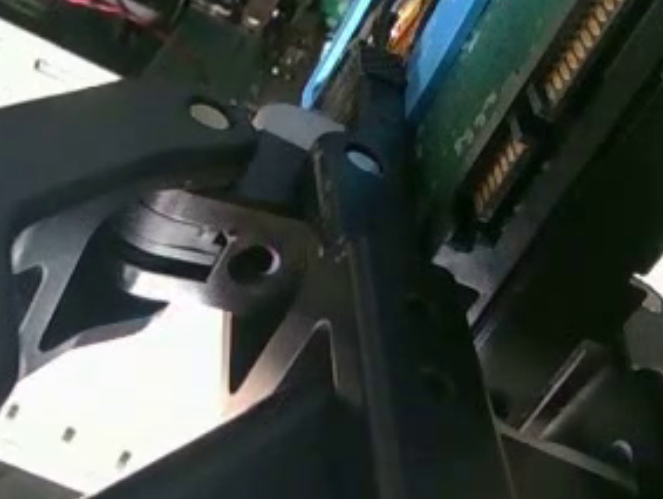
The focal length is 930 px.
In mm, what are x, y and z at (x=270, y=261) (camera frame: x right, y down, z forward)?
(-7, 1, 116)

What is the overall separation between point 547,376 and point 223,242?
0.04 meters

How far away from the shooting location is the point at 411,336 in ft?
0.28

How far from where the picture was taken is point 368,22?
0.19 meters

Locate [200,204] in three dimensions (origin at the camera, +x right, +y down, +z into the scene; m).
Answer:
(-0.015, -0.005, 0.111)

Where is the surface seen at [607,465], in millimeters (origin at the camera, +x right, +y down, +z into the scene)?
(28, 22, 95)

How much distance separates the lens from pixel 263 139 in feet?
0.40

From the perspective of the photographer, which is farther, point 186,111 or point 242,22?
point 242,22

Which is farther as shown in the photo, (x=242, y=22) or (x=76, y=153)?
(x=242, y=22)

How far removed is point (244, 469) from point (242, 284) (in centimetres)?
4.0

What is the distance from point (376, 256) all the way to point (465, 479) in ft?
0.10

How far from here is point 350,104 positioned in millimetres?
146

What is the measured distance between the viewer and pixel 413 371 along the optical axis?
0.270 ft

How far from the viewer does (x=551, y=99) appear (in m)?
0.11

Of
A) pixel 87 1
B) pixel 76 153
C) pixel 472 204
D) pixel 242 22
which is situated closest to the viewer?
pixel 76 153

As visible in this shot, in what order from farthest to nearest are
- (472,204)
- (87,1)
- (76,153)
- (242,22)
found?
(242,22)
(87,1)
(472,204)
(76,153)

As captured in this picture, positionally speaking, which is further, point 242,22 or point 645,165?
point 242,22

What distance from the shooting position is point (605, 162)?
0.347 ft

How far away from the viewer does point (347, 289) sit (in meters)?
0.09

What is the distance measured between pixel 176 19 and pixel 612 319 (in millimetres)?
274

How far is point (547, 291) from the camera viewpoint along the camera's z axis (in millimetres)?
116

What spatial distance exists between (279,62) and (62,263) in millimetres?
313

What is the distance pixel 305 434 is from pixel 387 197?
0.138 ft
